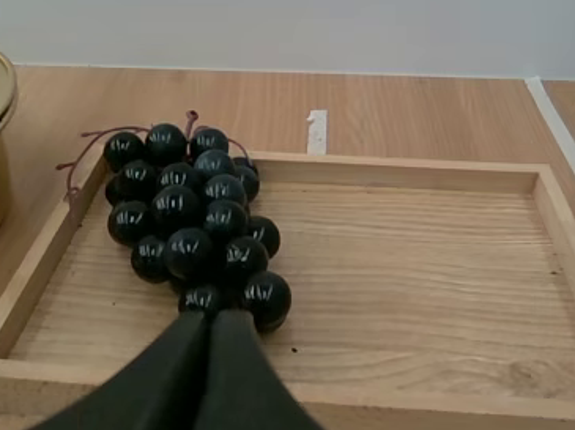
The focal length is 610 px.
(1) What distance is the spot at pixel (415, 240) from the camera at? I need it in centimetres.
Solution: Close to 31.2cm.
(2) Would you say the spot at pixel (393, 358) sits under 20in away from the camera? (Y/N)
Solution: Y
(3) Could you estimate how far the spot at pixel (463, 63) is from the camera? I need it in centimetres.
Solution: About 46.2cm from the camera.
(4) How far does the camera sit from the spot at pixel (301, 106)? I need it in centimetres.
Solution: It's about 43.5cm away.
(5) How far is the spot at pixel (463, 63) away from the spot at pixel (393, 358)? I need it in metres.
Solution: About 0.285m, straight-line.
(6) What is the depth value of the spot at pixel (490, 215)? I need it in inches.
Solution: I'd say 12.8in.
